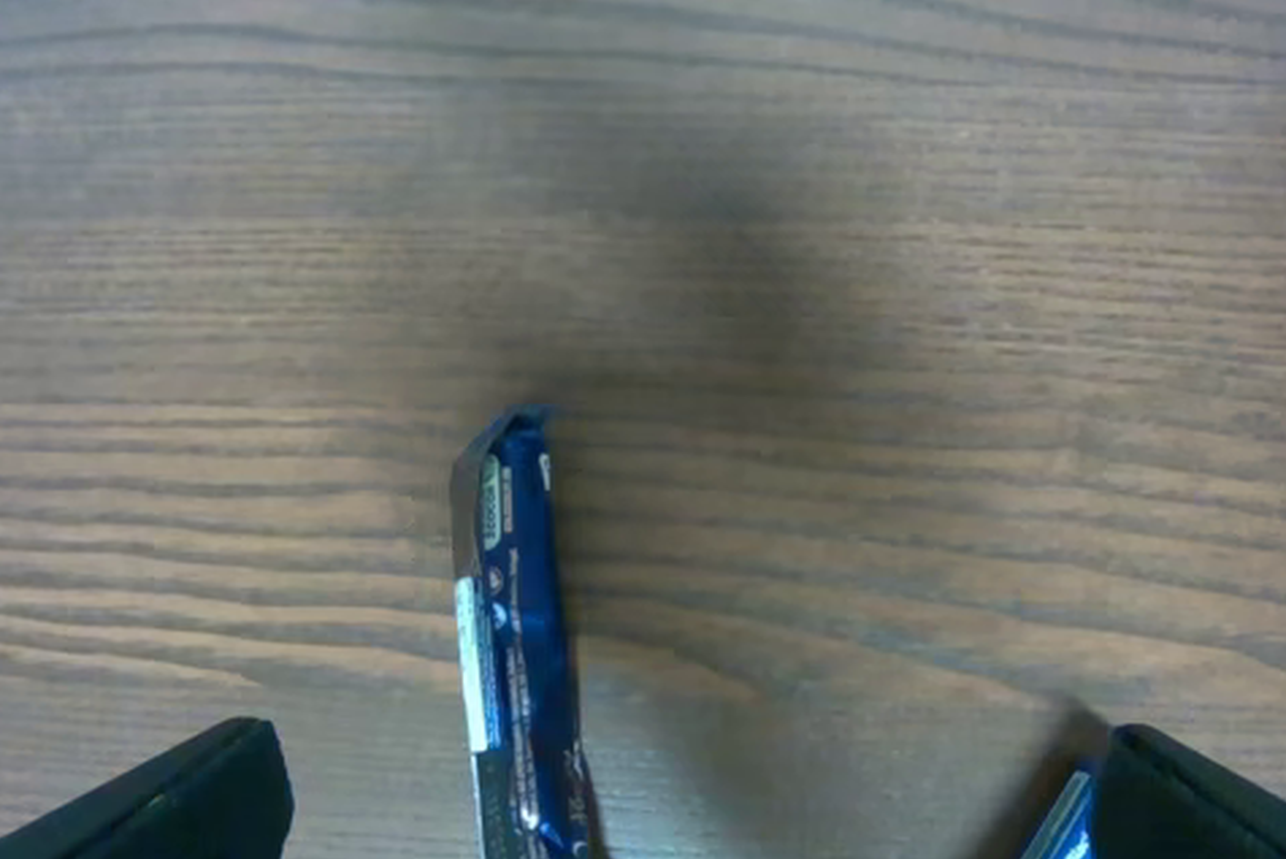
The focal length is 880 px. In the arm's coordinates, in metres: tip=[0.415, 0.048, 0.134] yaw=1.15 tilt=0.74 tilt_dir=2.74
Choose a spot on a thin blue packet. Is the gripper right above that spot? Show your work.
Thin blue packet: at (515, 651)
Spot straight below the gripper: (686, 739)
Error right in the image ≈ -0.041 m
Error up in the image ≈ 0.021 m
Image right, in the arm's axes = (cos(yaw), sin(yaw)) = (cos(1.15), sin(1.15)) = (0.408, 0.913)
Image up, in the arm's axes = (-sin(yaw), cos(yaw)) = (-0.913, 0.408)
Move = error right × image right + error up × image up = -0.041 × (0.408, 0.913) + 0.021 × (-0.913, 0.408) = (-0.036, -0.029) m
New position = tip + move = (0.415, 0.048) + (-0.036, -0.029) = (0.379, 0.019) m
Length of the move = √((-0.036)² + (-0.029)²) = 0.046 m
Lined up (within 0.02 m)? 0.046 ≥ 0.02, so no
